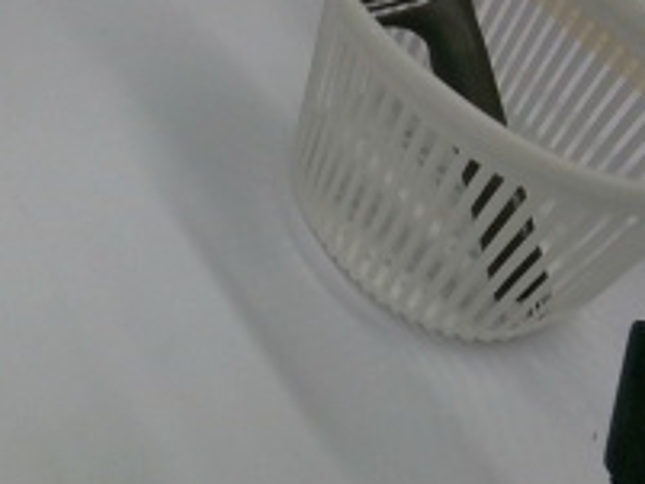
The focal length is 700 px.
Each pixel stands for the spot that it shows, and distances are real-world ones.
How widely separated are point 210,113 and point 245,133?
0.018m

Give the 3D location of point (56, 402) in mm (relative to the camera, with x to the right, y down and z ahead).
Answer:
(-85, 51, 209)

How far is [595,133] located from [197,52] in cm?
17.1

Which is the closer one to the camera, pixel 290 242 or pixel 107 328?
pixel 107 328

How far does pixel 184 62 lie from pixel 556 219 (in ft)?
0.614

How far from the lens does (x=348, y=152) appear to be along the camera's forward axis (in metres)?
0.233

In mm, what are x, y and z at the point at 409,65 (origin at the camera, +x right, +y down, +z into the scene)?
(22, -47, 196)

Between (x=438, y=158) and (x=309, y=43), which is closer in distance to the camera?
(x=438, y=158)

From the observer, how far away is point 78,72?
301 mm

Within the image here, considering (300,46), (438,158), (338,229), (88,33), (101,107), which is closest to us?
(438,158)

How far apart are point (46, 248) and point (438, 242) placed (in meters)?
0.136

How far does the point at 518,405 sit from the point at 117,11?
0.815 ft

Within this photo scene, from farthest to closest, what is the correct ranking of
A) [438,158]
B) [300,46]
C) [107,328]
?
[300,46] > [107,328] > [438,158]

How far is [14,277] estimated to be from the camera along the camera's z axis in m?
0.233

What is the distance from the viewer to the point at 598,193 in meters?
0.192

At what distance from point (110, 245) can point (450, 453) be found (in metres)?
0.139

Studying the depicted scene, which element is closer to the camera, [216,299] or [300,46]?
[216,299]

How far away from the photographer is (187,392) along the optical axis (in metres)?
0.223

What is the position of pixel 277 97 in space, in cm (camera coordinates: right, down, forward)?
(-2.1, -6.4, 31.9)

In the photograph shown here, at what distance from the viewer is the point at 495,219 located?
213mm

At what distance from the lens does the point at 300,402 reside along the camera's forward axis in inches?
9.10

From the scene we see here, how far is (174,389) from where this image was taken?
0.223 metres

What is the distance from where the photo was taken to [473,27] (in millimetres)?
241
